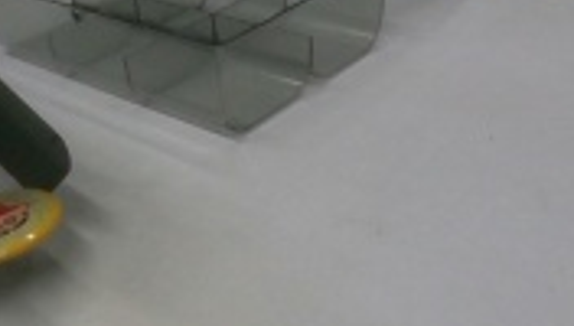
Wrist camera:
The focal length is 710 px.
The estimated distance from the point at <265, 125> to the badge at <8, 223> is 133 mm.
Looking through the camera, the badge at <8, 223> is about 216 mm away.
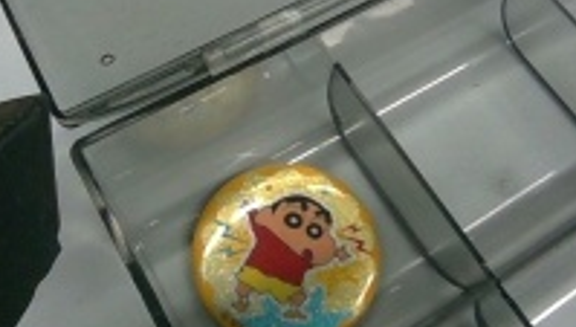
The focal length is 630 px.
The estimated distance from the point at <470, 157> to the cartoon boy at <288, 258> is 56 mm.
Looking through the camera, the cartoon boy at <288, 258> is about 149 mm away.
